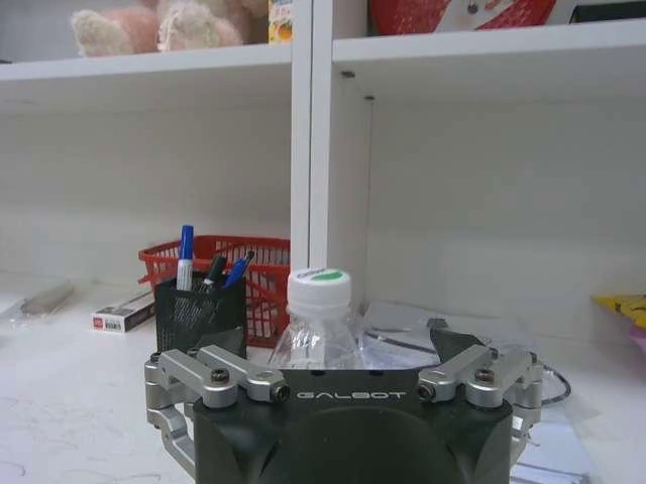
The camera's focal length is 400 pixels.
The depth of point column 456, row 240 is 58.2 cm.
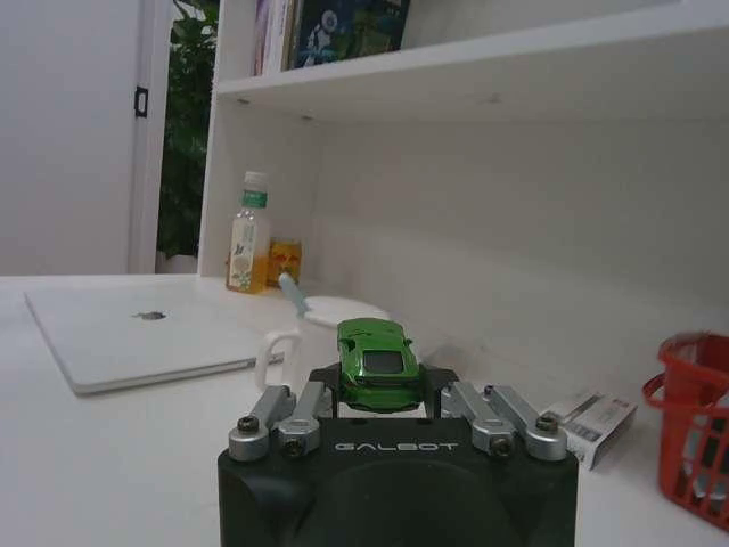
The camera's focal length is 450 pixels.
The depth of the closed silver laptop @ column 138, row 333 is 49.5 cm.
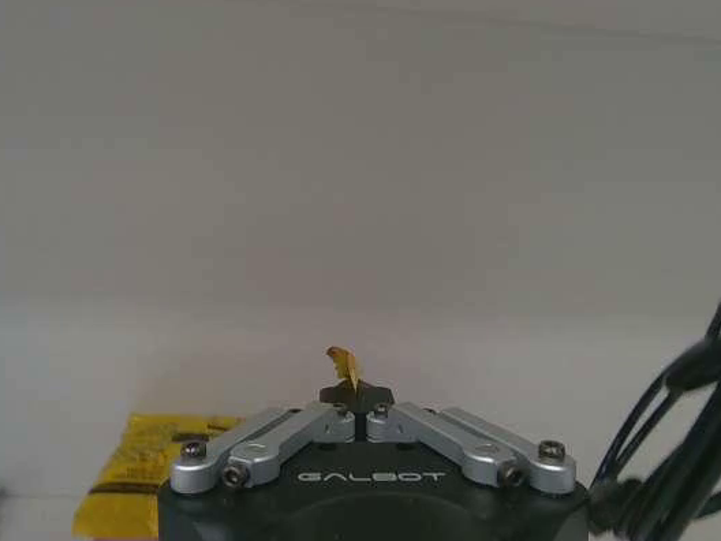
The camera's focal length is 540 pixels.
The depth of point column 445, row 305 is 43.9 cm.
